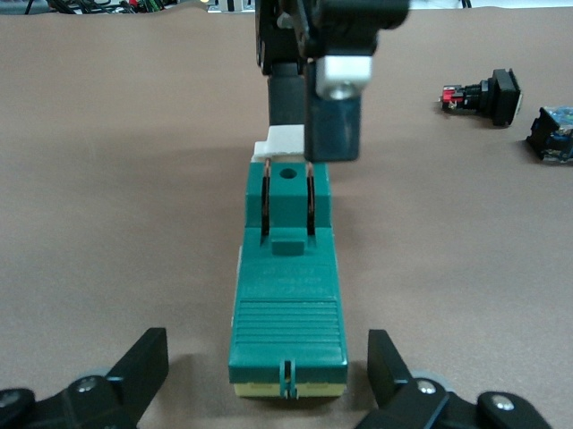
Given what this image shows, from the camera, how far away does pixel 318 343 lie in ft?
0.407

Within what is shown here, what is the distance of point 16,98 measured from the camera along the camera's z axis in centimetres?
34.1

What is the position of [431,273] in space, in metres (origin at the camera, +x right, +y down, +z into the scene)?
(0.075, 0.030, 0.184)

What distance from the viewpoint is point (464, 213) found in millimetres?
219

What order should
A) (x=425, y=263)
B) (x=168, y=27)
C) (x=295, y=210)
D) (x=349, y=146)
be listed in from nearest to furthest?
1. (x=349, y=146)
2. (x=295, y=210)
3. (x=425, y=263)
4. (x=168, y=27)

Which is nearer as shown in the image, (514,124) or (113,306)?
(113,306)

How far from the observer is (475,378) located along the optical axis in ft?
0.469

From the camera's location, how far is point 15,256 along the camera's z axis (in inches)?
7.54

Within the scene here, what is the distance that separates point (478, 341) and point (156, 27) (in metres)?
0.582

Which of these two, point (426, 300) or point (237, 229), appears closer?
point (426, 300)

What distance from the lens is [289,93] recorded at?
19.7cm

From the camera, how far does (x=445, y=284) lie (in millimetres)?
178

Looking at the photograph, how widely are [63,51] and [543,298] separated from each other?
562 mm

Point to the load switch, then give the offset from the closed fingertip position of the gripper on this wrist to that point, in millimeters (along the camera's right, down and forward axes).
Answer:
(286, 295), offset (9, -31, -26)

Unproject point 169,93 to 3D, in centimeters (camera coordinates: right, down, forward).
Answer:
(-12.1, -12.6, 34.9)

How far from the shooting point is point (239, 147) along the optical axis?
0.274 metres

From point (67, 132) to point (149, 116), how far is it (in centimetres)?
6.8

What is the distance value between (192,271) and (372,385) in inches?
4.09
